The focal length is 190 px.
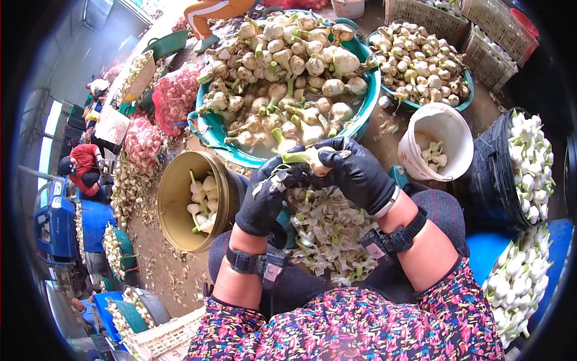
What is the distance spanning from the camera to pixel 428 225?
0.698 feet

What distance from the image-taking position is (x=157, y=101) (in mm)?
835

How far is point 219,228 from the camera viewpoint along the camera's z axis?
0.434 metres

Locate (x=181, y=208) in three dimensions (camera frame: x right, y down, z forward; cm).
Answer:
(-43.6, 10.9, 58.9)

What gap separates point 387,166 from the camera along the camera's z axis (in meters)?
0.696

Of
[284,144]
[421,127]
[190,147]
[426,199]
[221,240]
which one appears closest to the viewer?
[426,199]

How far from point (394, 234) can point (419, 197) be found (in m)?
0.138

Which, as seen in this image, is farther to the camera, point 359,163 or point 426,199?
point 426,199

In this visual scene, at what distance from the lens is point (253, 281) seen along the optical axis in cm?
26.8

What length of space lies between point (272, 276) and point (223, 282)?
0.084 metres

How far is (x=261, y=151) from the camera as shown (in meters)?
0.474

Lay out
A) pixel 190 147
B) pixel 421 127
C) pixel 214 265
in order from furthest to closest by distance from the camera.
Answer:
pixel 190 147
pixel 421 127
pixel 214 265

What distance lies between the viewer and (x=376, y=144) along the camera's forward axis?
2.391ft

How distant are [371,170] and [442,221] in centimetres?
16.2

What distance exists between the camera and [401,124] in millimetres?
709

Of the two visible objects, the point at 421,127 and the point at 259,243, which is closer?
the point at 259,243

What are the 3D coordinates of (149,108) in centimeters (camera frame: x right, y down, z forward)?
(-133.9, -63.6, 116.7)

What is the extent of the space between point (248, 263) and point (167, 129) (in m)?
1.104

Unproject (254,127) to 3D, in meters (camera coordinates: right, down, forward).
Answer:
(-0.120, -0.143, 0.483)

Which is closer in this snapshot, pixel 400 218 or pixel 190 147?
pixel 400 218

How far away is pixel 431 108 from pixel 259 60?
571 mm

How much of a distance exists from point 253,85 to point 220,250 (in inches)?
19.09

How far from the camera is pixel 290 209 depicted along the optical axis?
751mm
